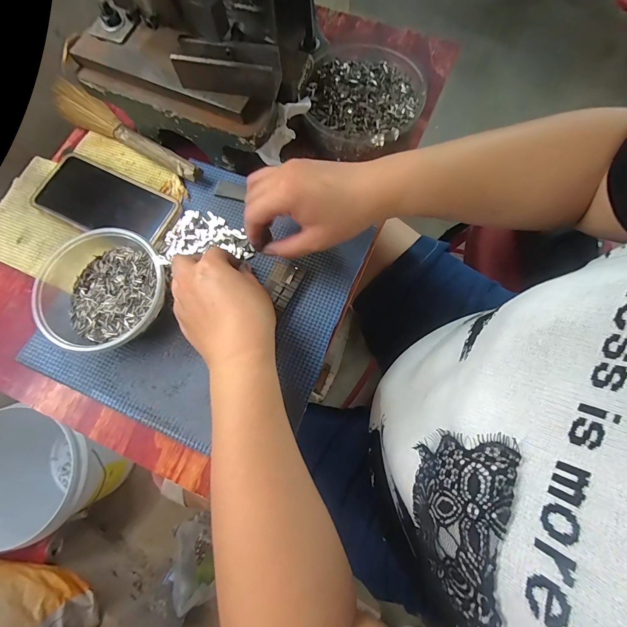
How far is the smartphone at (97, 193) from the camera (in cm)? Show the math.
Opposite edges: (49, 177), (165, 232)
Actual size across the line of sight ≈ 13.9 cm
Size in the image = √((165 - 49)² + (232 - 177)²) = 128 px
Focal length ≈ 330 px
Depth = focal length × actual size / size in the image = 330 × 13.9 / 128 = 35.8 cm
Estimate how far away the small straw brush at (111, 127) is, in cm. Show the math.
Opposite edges: (53, 87), (194, 181)
Actual size across the line of sight ≈ 19.5 cm
Size in the image = √((194 - 53)² + (181 - 87)²) = 169 px
Depth = focal length × actual size / size in the image = 330 × 19.5 / 169 = 38.1 cm
